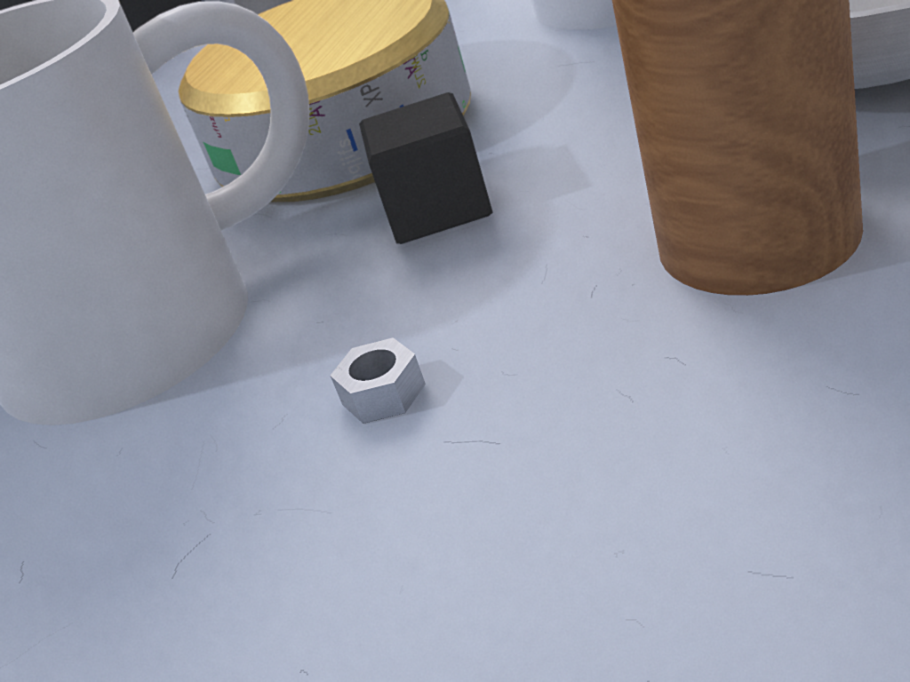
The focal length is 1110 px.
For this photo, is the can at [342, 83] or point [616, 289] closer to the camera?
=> point [616, 289]
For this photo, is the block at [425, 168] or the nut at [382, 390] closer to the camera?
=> the nut
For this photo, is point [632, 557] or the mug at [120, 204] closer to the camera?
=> point [632, 557]
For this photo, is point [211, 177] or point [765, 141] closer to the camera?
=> point [765, 141]
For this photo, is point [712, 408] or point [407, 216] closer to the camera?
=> point [712, 408]
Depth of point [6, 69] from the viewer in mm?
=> 275 mm
